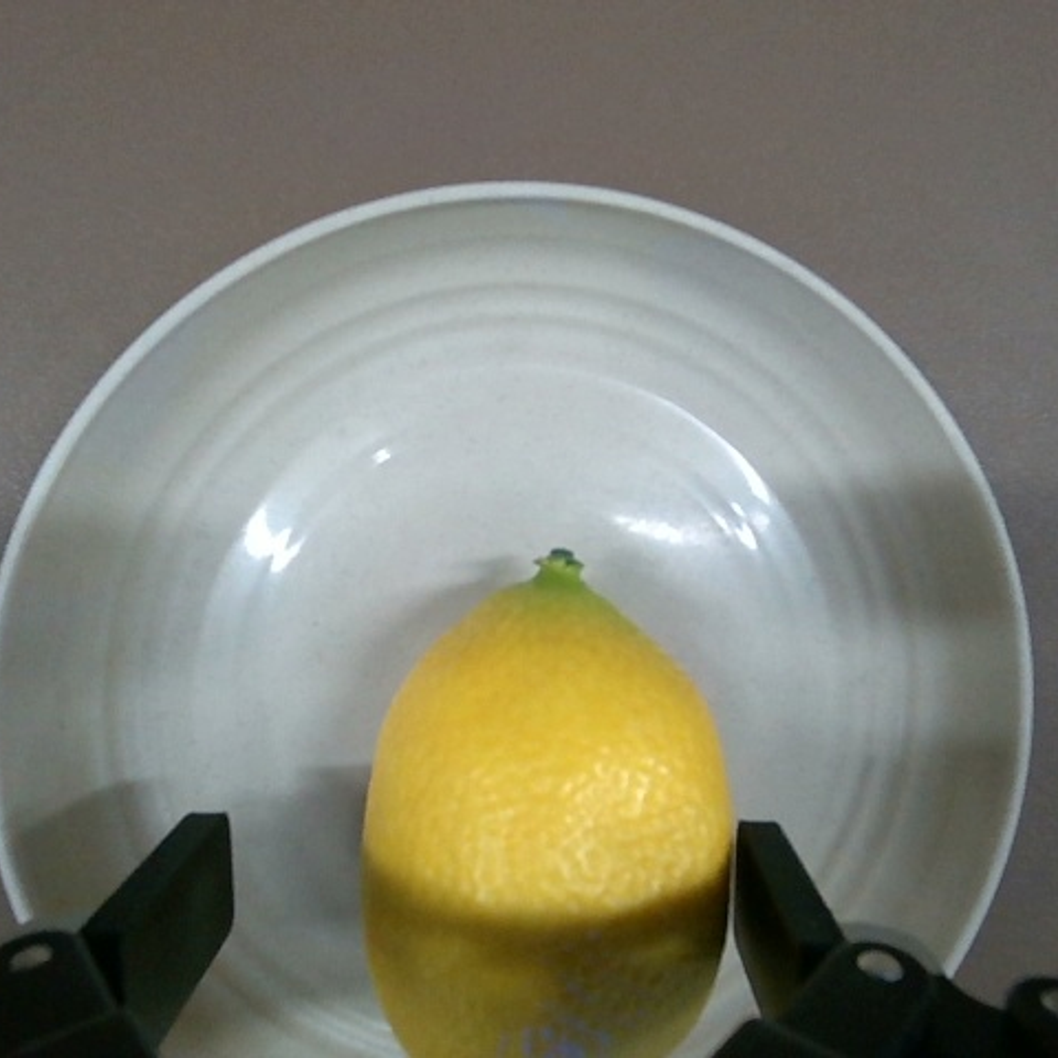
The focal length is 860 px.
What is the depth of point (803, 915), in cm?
11.7
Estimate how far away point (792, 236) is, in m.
0.188
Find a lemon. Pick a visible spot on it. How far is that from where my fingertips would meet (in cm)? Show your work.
Where the fingertips would meet: at (484, 861), depth ≈ 16.4 cm
Lemon: at (547, 814), depth ≈ 12.2 cm
Ahead = object depth − fingertip depth = 12.2 − 16.4 = -4.2 cm
Right of the fingertips ≈ 1.2 cm
Down from the fingertips ≈ -2.3 cm
Straight-line distance = √(ahead² + right² + down²) = √((-4.2)² + 1.2² + (-2.3)²) = 4.9 cm
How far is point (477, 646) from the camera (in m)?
0.139
